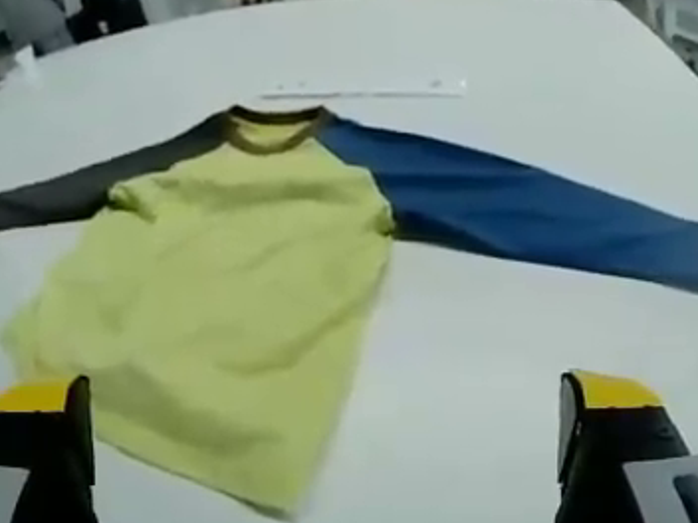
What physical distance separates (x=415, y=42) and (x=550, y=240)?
0.494m

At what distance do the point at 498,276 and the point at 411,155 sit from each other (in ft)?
0.540

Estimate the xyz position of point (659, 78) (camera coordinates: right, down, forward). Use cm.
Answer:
(50.3, -26.4, 48.7)

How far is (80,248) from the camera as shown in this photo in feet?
1.271

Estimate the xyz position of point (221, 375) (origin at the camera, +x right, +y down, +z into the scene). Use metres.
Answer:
(-0.088, 0.083, 0.281)

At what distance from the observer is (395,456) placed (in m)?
0.235

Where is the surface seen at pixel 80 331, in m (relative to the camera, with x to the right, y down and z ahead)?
(-0.236, 0.072, 0.317)

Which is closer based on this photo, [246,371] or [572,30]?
[246,371]

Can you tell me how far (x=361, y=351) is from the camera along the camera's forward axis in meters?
0.287

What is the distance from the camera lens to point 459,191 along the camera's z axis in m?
0.372

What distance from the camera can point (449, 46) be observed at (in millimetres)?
627

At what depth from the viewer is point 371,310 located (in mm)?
310

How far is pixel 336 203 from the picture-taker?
0.379 m

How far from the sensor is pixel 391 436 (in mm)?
244

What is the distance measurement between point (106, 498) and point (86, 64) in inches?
47.42

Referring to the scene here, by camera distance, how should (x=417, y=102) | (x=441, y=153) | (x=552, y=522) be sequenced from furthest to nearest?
(x=417, y=102)
(x=441, y=153)
(x=552, y=522)

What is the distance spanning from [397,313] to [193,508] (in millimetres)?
197

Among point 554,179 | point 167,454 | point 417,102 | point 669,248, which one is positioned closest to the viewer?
point 167,454

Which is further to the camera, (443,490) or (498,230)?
(498,230)

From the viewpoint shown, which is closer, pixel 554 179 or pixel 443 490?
pixel 443 490

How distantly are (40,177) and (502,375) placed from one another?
0.679 m

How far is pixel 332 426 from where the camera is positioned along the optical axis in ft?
0.825

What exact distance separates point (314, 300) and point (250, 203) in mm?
140
